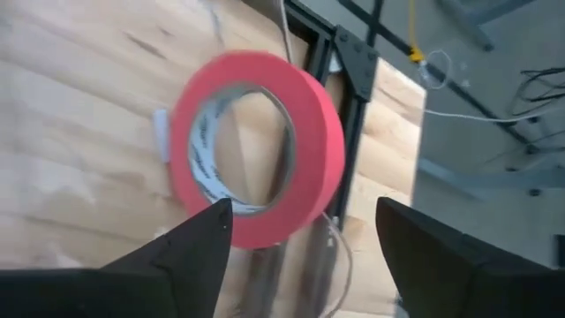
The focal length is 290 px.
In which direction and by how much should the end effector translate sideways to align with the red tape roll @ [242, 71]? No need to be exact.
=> Approximately 3 centimeters left.
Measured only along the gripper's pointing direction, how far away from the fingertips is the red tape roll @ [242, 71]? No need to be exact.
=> 8 centimeters or so.
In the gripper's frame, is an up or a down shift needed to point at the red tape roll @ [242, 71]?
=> You'd move up.
